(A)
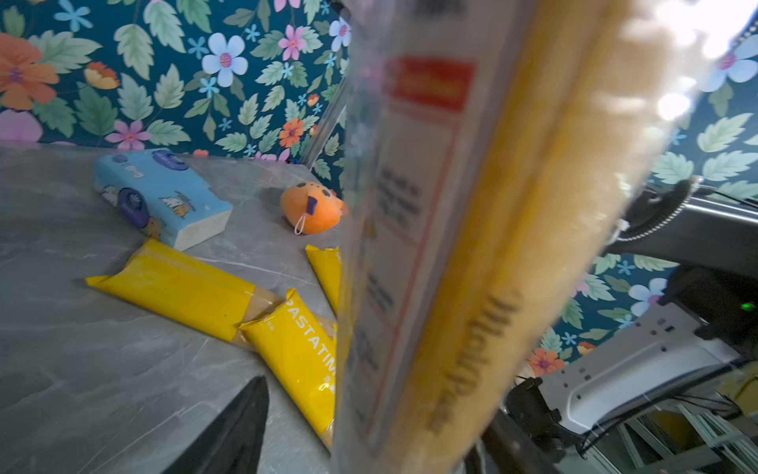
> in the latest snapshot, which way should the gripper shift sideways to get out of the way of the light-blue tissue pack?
right
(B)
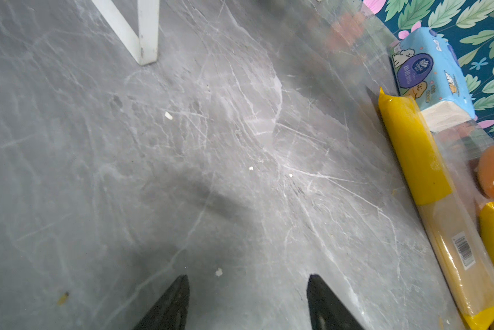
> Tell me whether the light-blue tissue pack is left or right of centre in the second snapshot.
right
